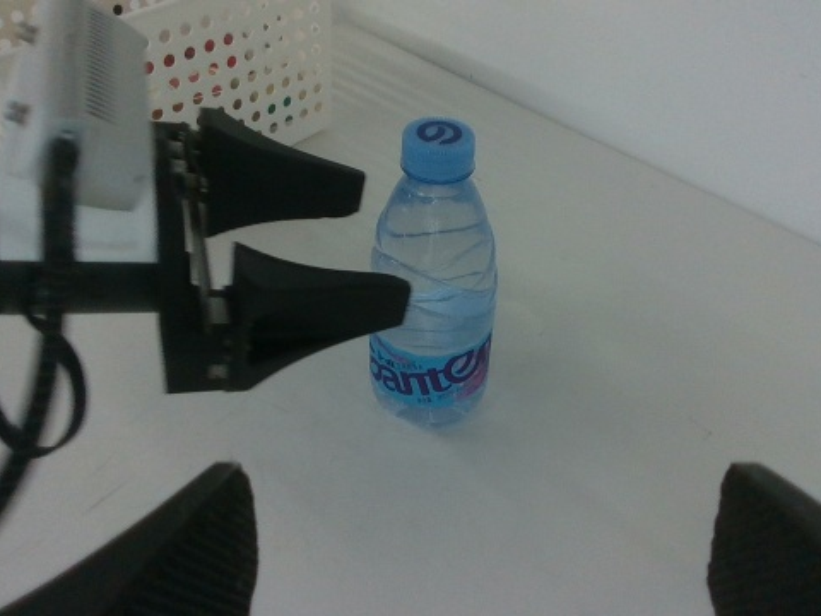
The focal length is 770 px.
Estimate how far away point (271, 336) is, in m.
0.272
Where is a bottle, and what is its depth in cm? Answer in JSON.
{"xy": [435, 281], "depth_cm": 34.2}
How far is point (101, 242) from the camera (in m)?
0.237
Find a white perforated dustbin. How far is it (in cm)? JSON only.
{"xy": [243, 69], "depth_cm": 54.6}
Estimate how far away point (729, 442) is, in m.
0.412
